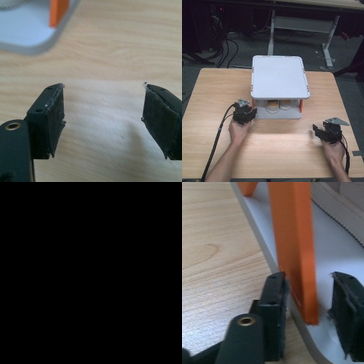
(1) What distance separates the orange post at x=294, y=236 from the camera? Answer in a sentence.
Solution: It's 87 mm away.
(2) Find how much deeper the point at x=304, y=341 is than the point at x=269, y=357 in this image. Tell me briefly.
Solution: 32 mm more distance.
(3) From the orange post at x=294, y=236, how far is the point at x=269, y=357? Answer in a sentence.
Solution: I get 50 mm.
